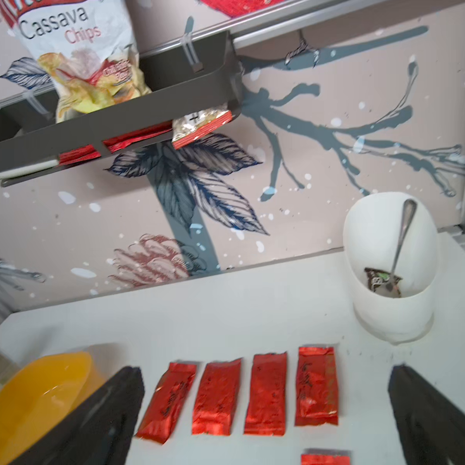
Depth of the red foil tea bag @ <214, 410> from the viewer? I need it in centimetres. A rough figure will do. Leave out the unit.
36
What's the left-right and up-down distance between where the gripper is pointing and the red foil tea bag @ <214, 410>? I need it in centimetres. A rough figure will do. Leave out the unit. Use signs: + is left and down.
(7, 28)
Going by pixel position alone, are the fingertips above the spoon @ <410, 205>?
no
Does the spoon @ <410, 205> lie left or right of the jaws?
right
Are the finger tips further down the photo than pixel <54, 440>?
no
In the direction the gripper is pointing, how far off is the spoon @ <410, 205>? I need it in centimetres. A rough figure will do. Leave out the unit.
27
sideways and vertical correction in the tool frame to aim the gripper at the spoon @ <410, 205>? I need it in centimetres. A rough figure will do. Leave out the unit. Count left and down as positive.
(-20, 5)
